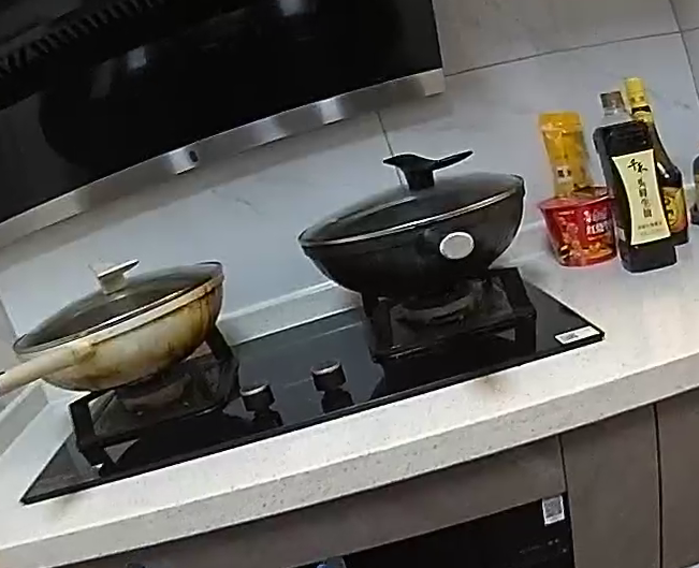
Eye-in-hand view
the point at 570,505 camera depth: 689 millimeters
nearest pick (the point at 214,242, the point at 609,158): The point at 609,158
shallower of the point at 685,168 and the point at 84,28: The point at 84,28
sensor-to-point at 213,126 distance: 1076 millimeters
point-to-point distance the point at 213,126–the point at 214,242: 222 millimeters
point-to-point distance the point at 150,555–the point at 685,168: 1193 millimeters
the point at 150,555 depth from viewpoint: 663 millimeters
